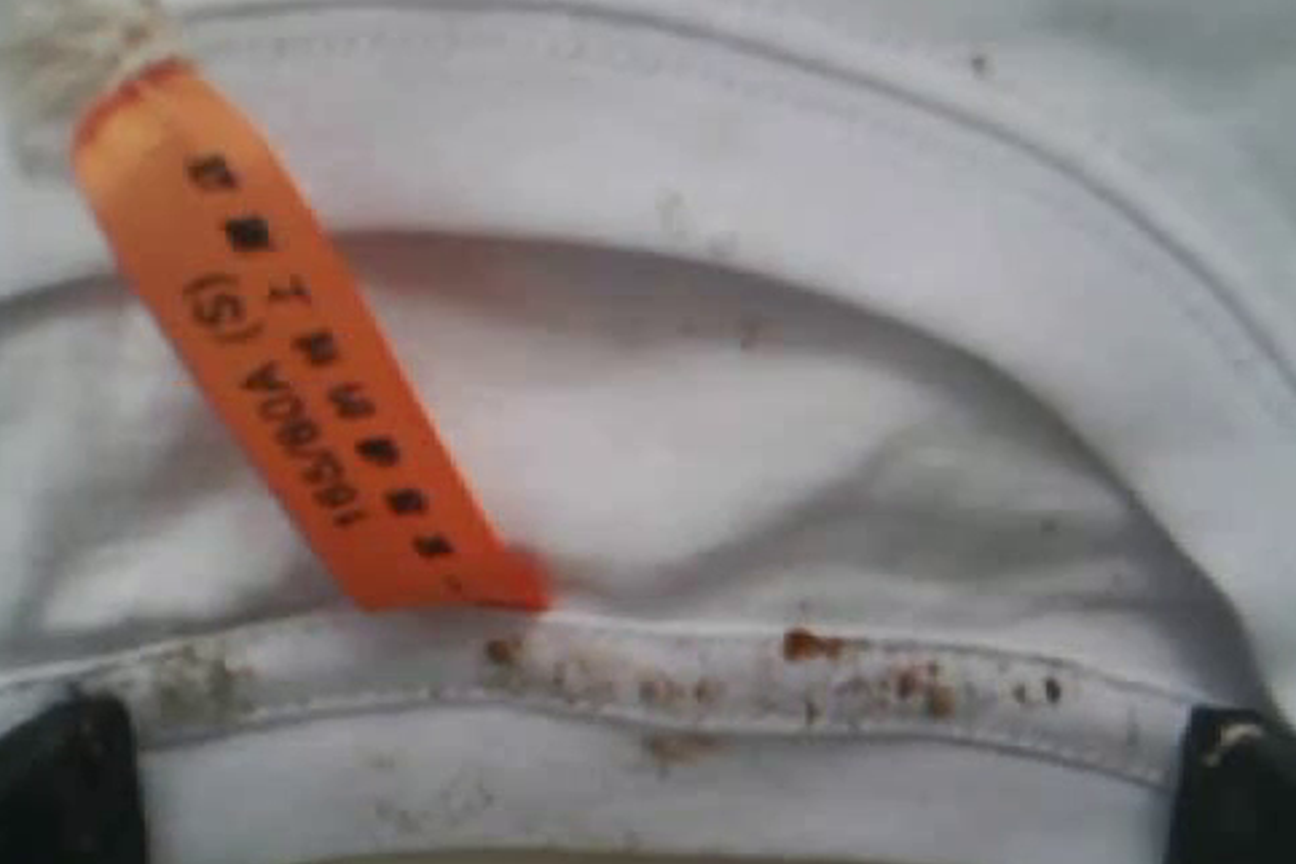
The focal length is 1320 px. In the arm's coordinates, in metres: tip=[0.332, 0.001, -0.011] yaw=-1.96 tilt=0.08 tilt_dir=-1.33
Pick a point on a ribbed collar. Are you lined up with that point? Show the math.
Ribbed collar: pixel (682, 736)
Where the gripper would land: (664, 780)
Gap right in the image ≈ 0.003 m
Gap up in the image ≈ 0.004 m
Image right, in the arm's axes = (cos(yaw), sin(yaw)) = (cos(-1.96), sin(-1.96)) = (-0.379, -0.925)
Image up, in the arm's axes = (-sin(yaw), cos(yaw)) = (0.925, -0.379)
Move = gap right × image right + gap up × image up = 0.003 × (-0.379, -0.925) + 0.004 × (0.925, -0.379) = (0.003, -0.004) m
New position = tip + move = (0.332, 0.001) + (0.003, -0.004) = (0.335, -0.003) m
Distance to move = √(0.003² + (-0.004)²) = 0.005 m
Lined up (within 0.02 m)? 0.005 < 0.02, so yes
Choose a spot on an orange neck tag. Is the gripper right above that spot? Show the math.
Orange neck tag: pixel (293, 336)
Where the gripper would land: (664, 780)
Gap right in the image ≈ -0.028 m
Gap up in the image ≈ 0.045 m
Image right, in the arm's axes = (cos(yaw), sin(yaw)) = (cos(-1.96), sin(-1.96)) = (-0.379, -0.925)
Image up, in the arm's axes = (-sin(yaw), cos(yaw)) = (0.925, -0.379)
Move = gap right × image right + gap up × image up = -0.028 × (-0.379, -0.925) + 0.045 × (0.925, -0.379) = (0.052, 0.009) m
New position = tip + move = (0.332, 0.001) + (0.052, 0.009) = (0.384, 0.010) m
Distance to move = √(0.052² + 0.009²) = 0.053 m
Lined up (within 0.02 m)? 0.053 ≥ 0.02, so no
